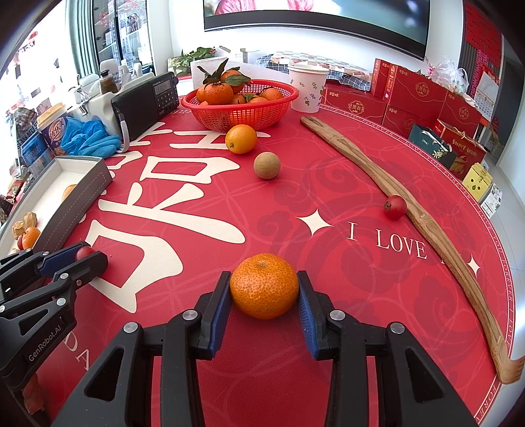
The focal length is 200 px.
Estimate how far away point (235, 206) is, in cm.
16.8
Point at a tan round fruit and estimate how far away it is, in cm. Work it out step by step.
Position in the image: (266, 165)
Edges: (267, 151), (267, 179)
Apparent size = 179 - 151 = 28 px
Actual size ~ 2.5 cm
Distance = focal length * actual size / apparent size = 200 * 2.5 / 28 = 17.9 cm
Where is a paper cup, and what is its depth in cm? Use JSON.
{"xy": [308, 79], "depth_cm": 25.4}
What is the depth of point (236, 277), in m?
0.099
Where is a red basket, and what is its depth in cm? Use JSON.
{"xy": [216, 117], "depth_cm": 21.9}
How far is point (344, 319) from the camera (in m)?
0.072
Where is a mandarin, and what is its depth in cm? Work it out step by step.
Position in the image: (263, 283)
Edges: (232, 296), (296, 276)
Apparent size = sqrt((296 - 232)**2 + (296 - 276)**2) = 67 px
Actual size ~ 3.4 cm
Distance = focal length * actual size / apparent size = 200 * 3.4 / 67 = 10.1 cm
